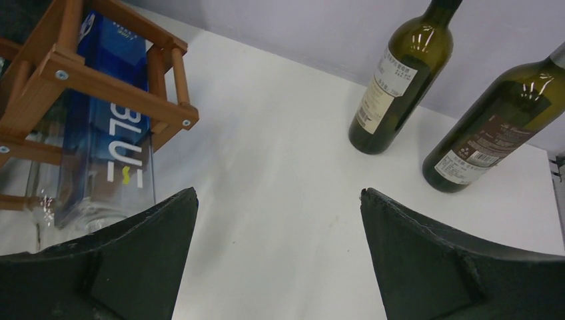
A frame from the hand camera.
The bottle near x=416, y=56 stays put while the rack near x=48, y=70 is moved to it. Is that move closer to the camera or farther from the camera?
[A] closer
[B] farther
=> B
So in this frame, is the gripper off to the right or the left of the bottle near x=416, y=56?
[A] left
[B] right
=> A
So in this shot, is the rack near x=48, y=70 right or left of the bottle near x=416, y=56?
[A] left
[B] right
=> A
